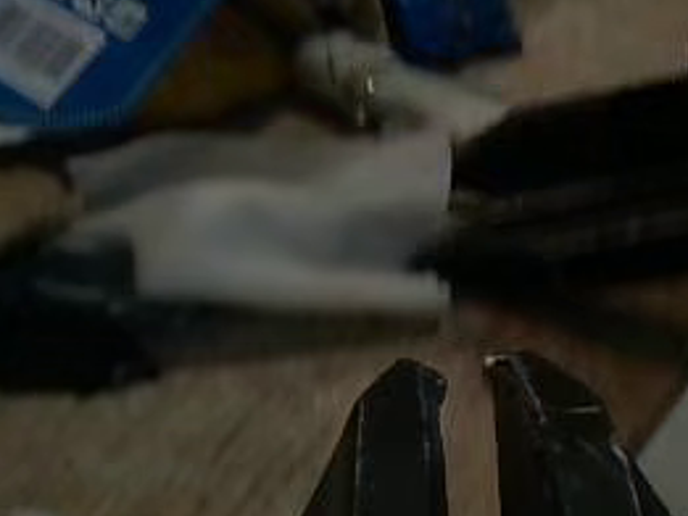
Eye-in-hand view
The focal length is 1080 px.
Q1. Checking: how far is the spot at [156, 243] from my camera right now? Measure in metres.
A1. 0.264 m, roughly.

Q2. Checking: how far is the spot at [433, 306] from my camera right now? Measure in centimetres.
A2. It's roughly 27.4 cm from the lens.

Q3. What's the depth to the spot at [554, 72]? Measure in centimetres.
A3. The camera is 36.5 cm from the spot at [554, 72].

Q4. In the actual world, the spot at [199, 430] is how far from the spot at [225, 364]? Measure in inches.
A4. About 0.9 in.

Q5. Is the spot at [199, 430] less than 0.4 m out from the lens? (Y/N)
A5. Y

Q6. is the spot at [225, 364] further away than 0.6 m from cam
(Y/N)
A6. N

